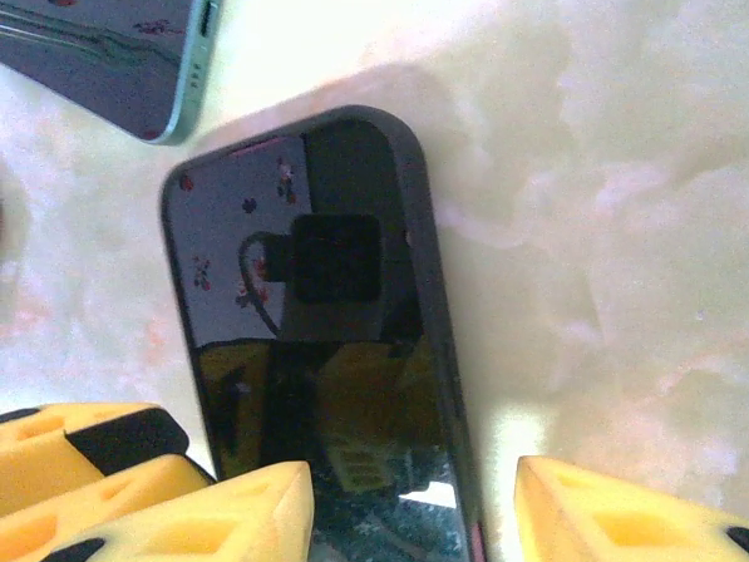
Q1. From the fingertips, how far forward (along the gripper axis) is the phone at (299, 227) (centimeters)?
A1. 3.1 centimetres

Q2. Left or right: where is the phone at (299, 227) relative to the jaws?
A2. left

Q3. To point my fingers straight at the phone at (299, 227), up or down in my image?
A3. up

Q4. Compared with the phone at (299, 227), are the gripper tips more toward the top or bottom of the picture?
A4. bottom

